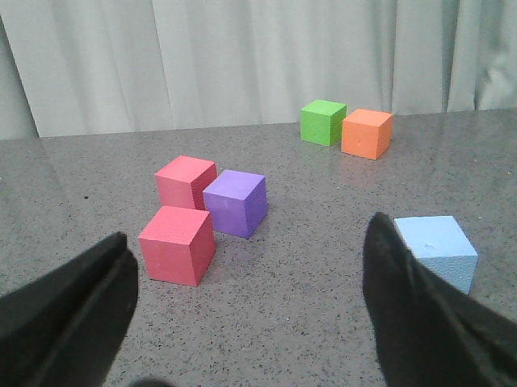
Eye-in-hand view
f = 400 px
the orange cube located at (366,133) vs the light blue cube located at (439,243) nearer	The light blue cube
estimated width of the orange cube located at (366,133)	3.3 inches
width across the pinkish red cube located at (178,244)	3.5 inches
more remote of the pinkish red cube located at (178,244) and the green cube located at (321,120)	The green cube
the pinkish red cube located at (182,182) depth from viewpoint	20.5 inches
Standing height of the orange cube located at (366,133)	2.4 inches
